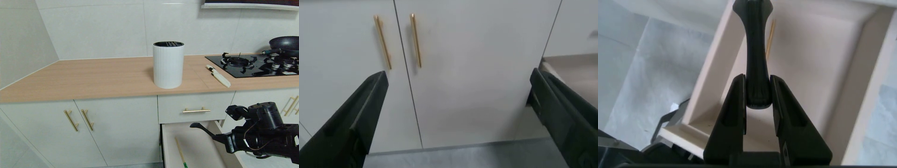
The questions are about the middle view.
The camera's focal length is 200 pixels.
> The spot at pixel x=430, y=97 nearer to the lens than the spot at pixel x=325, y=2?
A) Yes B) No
B
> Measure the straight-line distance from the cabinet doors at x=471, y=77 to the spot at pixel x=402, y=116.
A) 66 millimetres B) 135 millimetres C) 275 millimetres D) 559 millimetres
C
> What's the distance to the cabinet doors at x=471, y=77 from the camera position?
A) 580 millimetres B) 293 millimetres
A
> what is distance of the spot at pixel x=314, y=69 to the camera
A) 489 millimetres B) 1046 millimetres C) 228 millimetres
A
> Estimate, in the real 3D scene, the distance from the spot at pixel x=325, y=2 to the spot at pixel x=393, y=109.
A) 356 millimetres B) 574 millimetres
A
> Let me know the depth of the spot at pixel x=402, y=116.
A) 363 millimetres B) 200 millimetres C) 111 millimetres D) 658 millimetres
D
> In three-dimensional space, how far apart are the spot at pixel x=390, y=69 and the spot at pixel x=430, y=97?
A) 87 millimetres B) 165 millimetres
B
